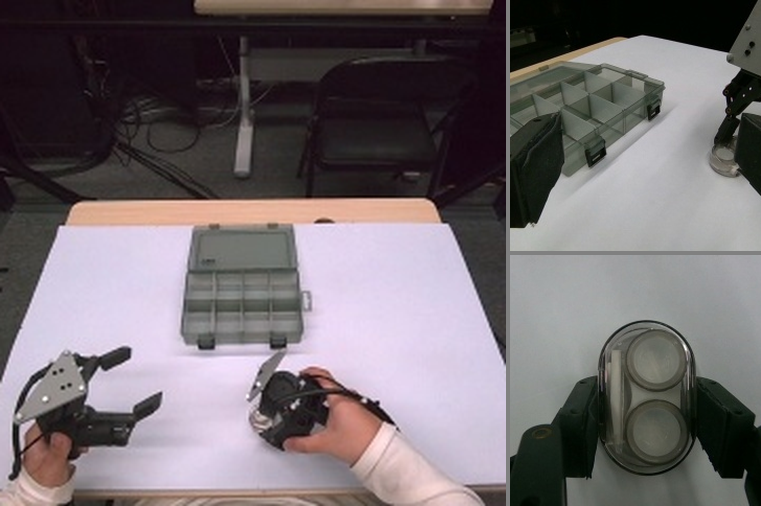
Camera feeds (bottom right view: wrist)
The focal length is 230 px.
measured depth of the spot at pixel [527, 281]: 11.4 centimetres
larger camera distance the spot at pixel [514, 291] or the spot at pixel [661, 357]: the spot at pixel [514, 291]
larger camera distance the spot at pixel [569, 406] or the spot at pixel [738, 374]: the spot at pixel [738, 374]
